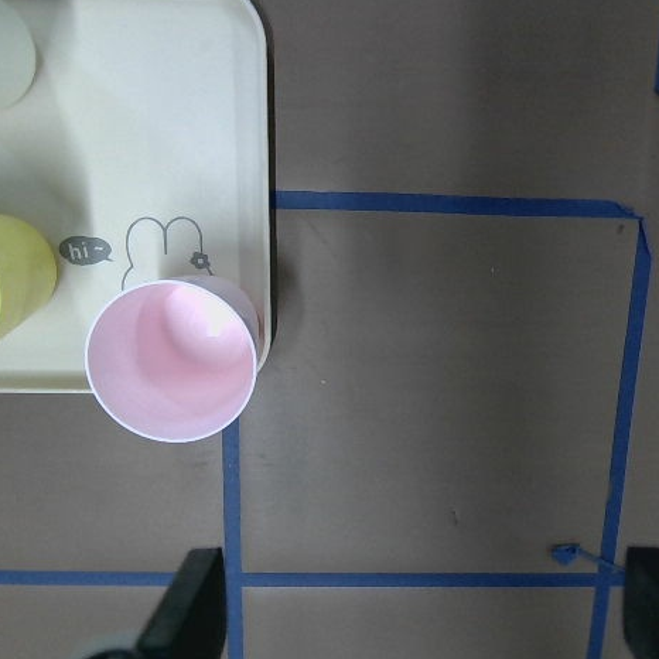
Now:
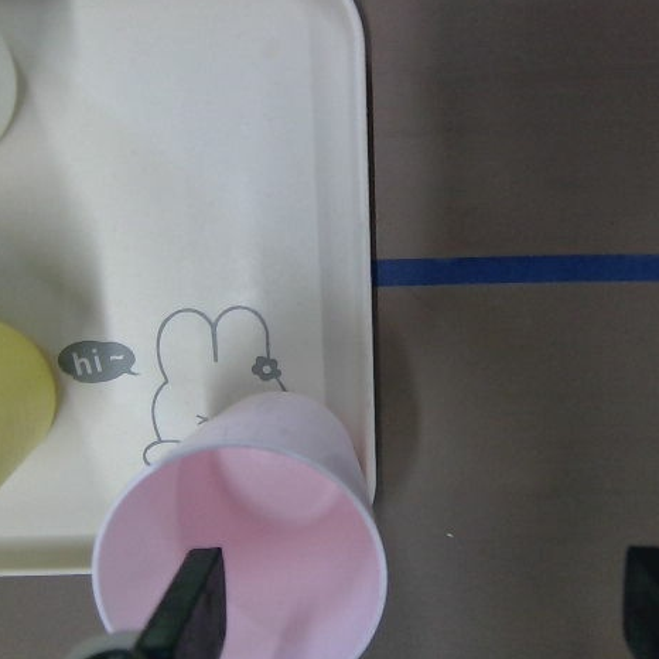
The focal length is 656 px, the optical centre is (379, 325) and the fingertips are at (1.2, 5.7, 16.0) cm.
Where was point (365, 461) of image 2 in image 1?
[263, 323]
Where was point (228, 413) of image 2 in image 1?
[171, 279]
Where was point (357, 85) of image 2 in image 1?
[261, 72]
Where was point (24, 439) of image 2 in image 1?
[37, 293]
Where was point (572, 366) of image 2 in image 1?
[406, 269]
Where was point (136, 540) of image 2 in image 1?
[109, 348]
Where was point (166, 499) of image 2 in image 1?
[129, 322]
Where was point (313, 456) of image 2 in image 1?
[226, 300]
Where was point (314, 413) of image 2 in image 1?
[231, 288]
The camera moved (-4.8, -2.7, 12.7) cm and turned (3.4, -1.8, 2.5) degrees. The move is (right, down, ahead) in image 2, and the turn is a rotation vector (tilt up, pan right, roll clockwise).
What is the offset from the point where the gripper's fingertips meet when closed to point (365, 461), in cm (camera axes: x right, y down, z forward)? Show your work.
Same point in image 1: (263, 323)
Lens distortion: small
Without the rotation = (263, 323) rotated by (-3.4, 1.8, -2.5) degrees = (285, 366)
Shift in y = 366 - 461 = -95 px
Pixels from centre = 366 - 325 = 41 px
Depth = (focal length * move down - pixels from centre * move ahead) / shift = (656 * (-2.7) - 41 * 12.7) / (-95) = (-1771.2 - 520.7) / (-95) = -2291.9 / (-95) = 24.1 cm
Right of the camera = (x - centre x) * depth / focal length = (365 - 379) * 24.1 / 656 = -0.5 cm
Down from the camera = (y - centre y) * depth / focal length = (461 - 325) * 24.1 / 656 = 5.0 cm
Offset = (right, down, depth) - fingertips = (-0.5, 5.0, 24.1) - (1.2, 5.7, 16.0) = (-1.7, -0.7, 8.1) cm
Between the fingers? no
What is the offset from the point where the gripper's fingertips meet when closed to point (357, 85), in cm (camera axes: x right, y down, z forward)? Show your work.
Same point in image 1: (261, 72)
Lens distortion: small
Without the rotation = (261, 72) rotated by (-3.4, 1.8, -2.5) degrees = (275, 122)
Shift in x = 275 - 357 = -82 px
Pixels from centre = 275 - 379 = -104 px
Depth = (focal length * move right - pixels from centre * move ahead) / shift = (656 * (-4.8) - (-104) * 12.7) / (-82) = (-3148.8 - (-1320.8)) / (-82) = -1828 / (-82) = 22.3 cm
Right of the camera = (x - centre x) * depth / focal length = (357 - 379) * 22.3 / 656 = -0.7 cm
Down from the camera = (y - centre y) * depth / focal length = (85 - 325) * 22.3 / 656 = -8.2 cm
Offset = (right, down, depth) - fingertips = (-0.7, -8.2, 22.3) - (1.2, 5.7, 16.0) = (-1.9, -13.9, 6.3) cm
Between the fingers? no
